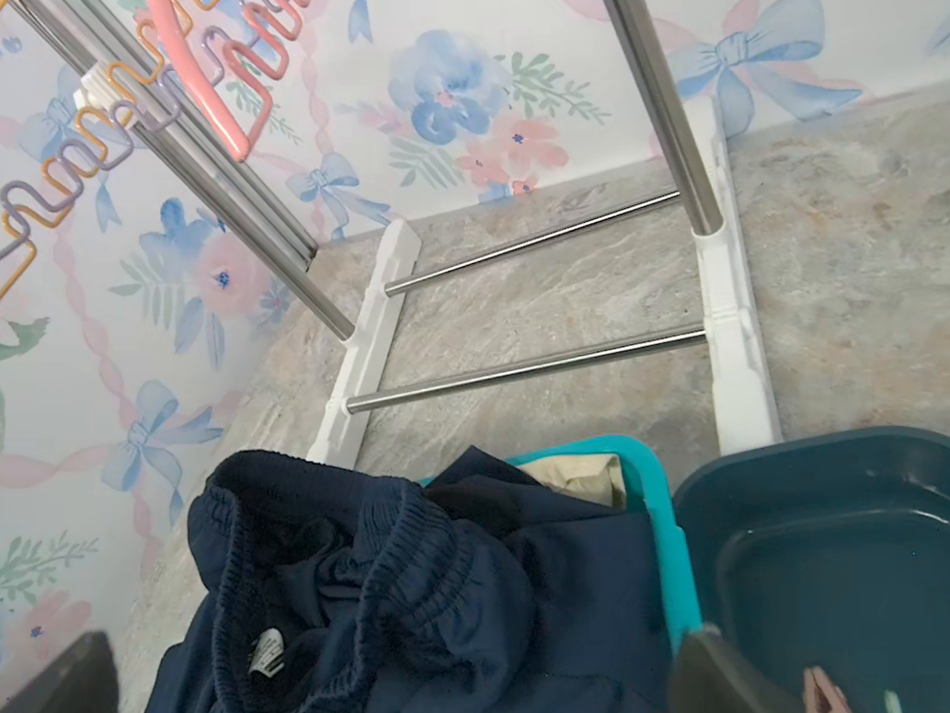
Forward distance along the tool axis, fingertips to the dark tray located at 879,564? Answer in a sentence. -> The axial distance from the jaws to the dark tray located at 879,564 is 19.7 cm.
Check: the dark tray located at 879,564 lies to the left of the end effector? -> No
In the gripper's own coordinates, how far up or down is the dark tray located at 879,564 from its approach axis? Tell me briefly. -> Shift 19.0 cm down.
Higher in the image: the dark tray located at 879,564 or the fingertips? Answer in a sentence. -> In the image, the dark tray located at 879,564 appears higher than the fingertips.
